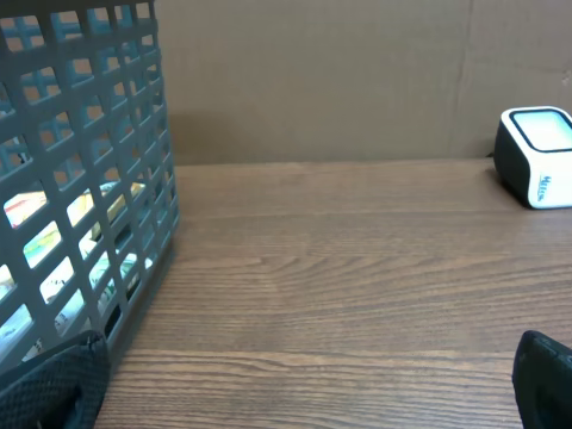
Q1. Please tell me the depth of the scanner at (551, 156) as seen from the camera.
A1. I'd estimate 425 mm.

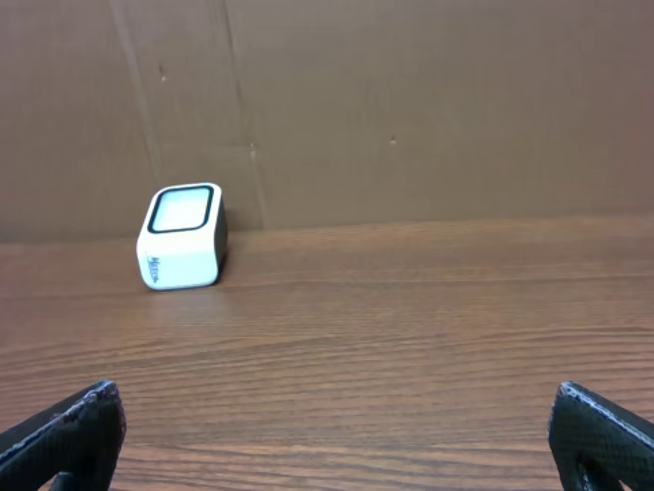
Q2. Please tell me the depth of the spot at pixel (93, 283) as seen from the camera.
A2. I'd estimate 554 mm.

